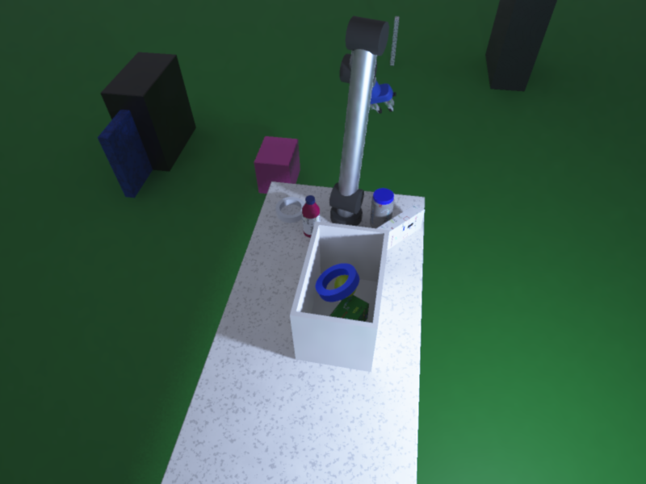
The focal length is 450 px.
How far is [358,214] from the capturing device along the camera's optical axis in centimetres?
148.0

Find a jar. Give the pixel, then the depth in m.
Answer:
(381, 207), 1.394 m

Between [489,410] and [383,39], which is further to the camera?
[489,410]

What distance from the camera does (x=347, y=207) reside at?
4.658 feet

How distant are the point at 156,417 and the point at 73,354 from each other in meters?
0.517

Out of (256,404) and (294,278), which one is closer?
(256,404)

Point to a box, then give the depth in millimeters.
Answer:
[404, 224], 1391 millimeters

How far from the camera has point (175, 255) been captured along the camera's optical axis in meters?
2.354

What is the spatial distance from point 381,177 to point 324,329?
184.2 centimetres

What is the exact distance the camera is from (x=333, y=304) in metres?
1.289

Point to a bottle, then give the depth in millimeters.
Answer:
(310, 215), 1385 millimeters

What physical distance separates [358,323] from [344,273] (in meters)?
0.218

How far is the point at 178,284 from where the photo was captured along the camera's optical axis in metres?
2.230

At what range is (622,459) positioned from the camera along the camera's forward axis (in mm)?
1669

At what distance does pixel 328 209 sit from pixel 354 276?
1.531 ft

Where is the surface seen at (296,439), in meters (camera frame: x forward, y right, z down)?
(1.049, -0.062, 0.463)

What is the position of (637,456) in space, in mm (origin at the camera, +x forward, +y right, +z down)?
(1676, 1178, 803)

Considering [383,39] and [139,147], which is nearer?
[383,39]

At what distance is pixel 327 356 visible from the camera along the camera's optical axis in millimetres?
1136

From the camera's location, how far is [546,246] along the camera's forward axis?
2.355 meters
